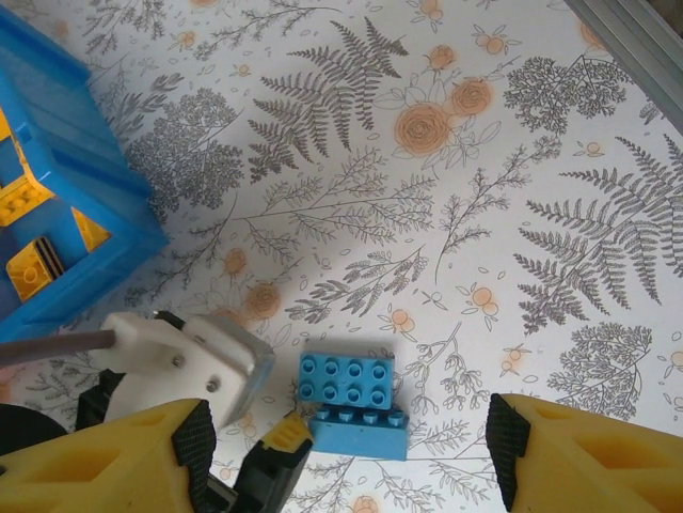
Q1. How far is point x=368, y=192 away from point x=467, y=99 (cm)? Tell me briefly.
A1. 9.9 cm

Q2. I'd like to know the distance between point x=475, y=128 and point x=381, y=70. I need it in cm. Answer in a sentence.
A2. That's roughly 8.7 cm.

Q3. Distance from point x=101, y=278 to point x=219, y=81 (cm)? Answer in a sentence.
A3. It comes to 18.5 cm.

